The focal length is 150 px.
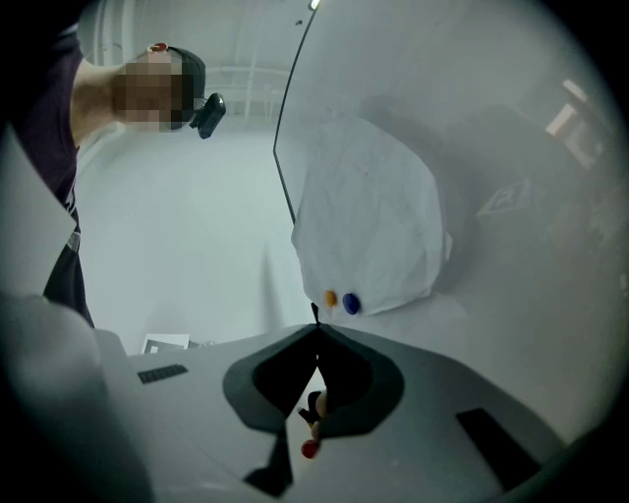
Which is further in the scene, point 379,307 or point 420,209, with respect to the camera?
point 379,307

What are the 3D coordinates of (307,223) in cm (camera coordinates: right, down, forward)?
(-1.6, -5.0, 26.9)

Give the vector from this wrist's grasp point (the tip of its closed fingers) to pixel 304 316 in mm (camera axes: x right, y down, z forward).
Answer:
(-41, 226, 486)

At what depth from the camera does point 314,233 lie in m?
0.251

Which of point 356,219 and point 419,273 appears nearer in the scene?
point 419,273

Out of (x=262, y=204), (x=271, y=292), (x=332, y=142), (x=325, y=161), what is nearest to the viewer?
(x=332, y=142)

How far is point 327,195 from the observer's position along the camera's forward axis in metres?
0.185

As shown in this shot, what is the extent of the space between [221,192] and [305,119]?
78.4 cm

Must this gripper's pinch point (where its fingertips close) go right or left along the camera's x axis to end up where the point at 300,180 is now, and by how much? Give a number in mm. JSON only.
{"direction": "left", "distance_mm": 27}

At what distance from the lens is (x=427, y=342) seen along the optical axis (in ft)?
0.320

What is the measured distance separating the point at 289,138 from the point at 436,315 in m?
0.472

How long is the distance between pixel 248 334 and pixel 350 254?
0.548m

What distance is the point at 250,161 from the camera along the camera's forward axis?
1016 mm

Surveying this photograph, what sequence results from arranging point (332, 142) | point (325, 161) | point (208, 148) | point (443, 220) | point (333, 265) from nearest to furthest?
point (443, 220) → point (332, 142) → point (325, 161) → point (333, 265) → point (208, 148)

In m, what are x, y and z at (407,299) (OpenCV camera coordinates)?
(0.075, 0.040, 0.107)

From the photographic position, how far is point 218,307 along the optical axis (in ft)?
1.688

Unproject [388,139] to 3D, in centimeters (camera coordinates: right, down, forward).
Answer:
(5.1, -7.8, 8.3)

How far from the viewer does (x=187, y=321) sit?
17.52 inches

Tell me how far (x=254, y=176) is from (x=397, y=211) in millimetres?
1093

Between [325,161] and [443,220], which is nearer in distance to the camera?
[443,220]

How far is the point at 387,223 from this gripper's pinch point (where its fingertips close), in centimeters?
9.9

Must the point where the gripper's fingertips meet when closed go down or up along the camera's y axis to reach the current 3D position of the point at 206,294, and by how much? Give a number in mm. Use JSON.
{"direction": "down", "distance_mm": 128}

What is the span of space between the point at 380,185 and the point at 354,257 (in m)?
0.087

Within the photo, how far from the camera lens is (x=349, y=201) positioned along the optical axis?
0.492 feet

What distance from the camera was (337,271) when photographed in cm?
21.2

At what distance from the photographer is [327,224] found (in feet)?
0.672

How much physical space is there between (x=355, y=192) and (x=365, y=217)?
0.027m
